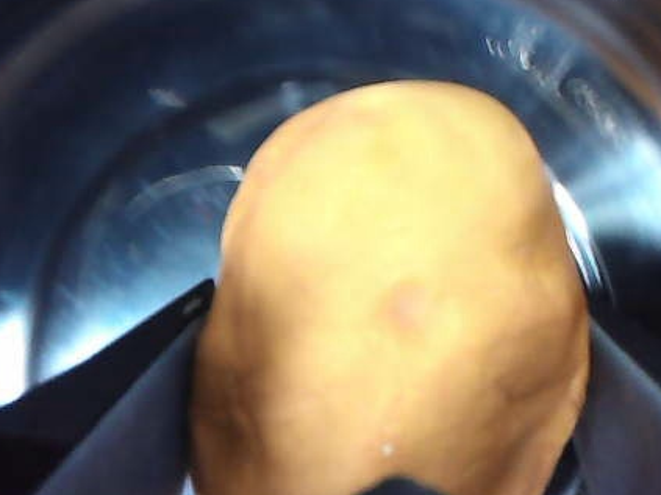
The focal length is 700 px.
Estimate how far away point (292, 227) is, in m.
0.095
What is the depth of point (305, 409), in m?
0.084
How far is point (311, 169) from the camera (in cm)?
9.8
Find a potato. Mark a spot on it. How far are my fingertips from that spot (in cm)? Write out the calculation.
Where the fingertips would meet: pixel (386, 297), depth ≈ 13.4 cm
Potato: pixel (391, 305), depth ≈ 8.7 cm
Forward = object depth - fingertip depth = 8.7 - 13.4 = -4.7 cm
Right of the fingertips ≈ 0.1 cm
Down from the fingertips ≈ -0.8 cm
Total distance = sqrt(forward^2 + right^2 + down^2) = sqrt((-4.7)^2 + 0.1^2 + (-0.8)^2) = 4.8 cm
